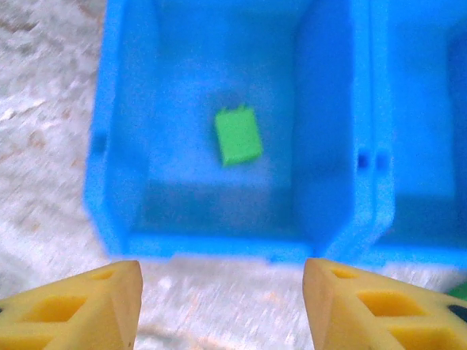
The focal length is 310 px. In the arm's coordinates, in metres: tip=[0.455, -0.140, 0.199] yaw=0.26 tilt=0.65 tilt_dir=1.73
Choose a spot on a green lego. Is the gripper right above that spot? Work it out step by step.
Green lego: pixel (235, 124)
Spot straight below the gripper: (207, 246)
Offset right in the image ≈ 0.022 m
Offset up in the image ≈ 0.093 m
Image right, in the arm's axes = (cos(yaw), sin(yaw)) = (cos(0.26), sin(0.26)) = (0.966, 0.257)
Image up, in the arm's axes = (-sin(yaw), cos(yaw)) = (-0.257, 0.966)
Move = offset right × image right + offset up × image up = 0.022 × (0.966, 0.257) + 0.093 × (-0.257, 0.966) = (-0.003, 0.095) m
New position = tip + move = (0.455, -0.140) + (-0.003, 0.095) = (0.452, -0.045) m
Distance to move = √((-0.003)² + 0.095²) = 0.095 m
Lined up (within 0.02 m)? 0.095 ≥ 0.02, so no
